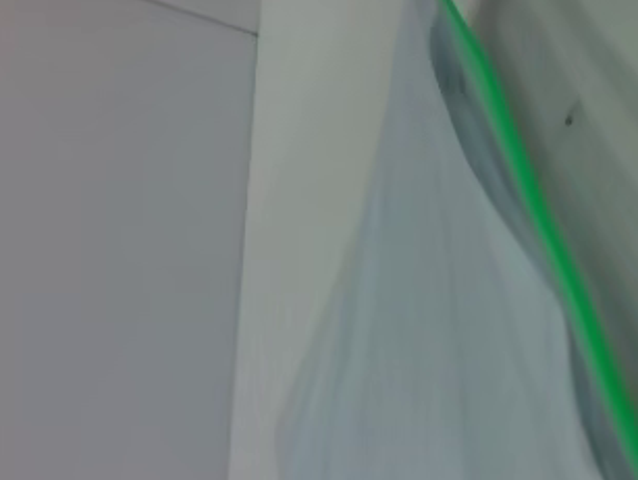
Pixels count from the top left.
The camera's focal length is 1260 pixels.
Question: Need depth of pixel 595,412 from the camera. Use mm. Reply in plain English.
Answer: I'd estimate 283 millimetres.

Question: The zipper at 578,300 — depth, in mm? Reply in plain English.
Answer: Roughly 307 millimetres.

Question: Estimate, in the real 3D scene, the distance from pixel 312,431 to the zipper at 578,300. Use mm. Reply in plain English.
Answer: I'd say 202 millimetres.

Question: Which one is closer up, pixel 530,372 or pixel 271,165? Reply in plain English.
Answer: Pixel 530,372 is closer to the camera.

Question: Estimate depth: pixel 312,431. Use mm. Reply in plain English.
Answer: Close to 489 millimetres.

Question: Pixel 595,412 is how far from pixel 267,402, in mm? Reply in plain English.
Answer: Around 297 millimetres, point to point.

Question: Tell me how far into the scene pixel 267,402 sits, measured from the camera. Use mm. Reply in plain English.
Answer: Pixel 267,402 sits about 566 millimetres away.

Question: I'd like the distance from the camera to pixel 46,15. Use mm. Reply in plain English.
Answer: I'd say 764 millimetres.

